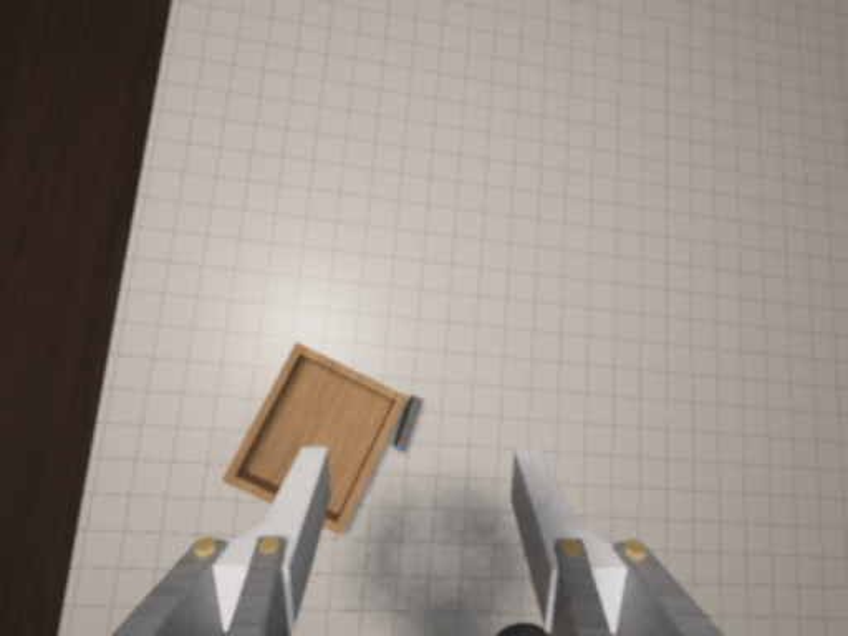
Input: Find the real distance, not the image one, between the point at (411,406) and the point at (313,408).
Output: 104mm
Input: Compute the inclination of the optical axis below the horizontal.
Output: 78°
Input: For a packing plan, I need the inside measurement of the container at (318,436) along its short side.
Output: 107mm
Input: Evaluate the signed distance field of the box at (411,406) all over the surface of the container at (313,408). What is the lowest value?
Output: 7mm
